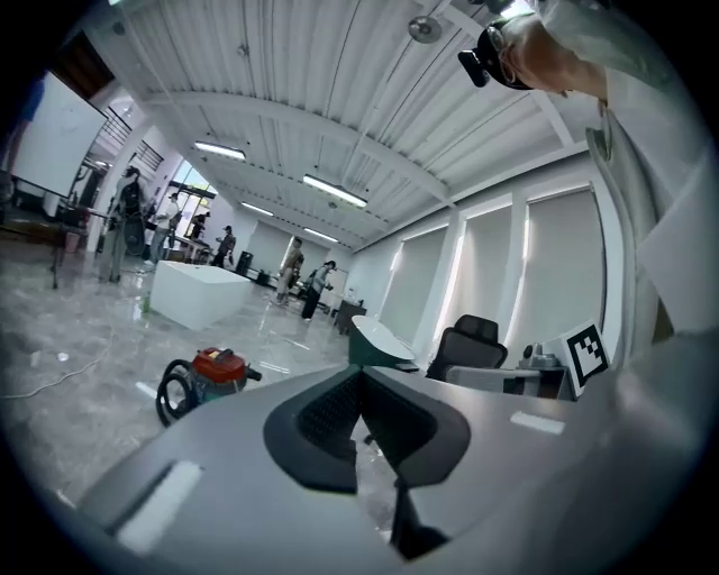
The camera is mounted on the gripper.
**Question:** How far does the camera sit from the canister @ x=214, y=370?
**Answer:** around 0.62 m

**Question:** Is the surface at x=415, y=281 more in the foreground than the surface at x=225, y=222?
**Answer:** yes

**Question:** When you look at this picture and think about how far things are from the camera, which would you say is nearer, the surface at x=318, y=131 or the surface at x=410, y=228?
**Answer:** the surface at x=318, y=131

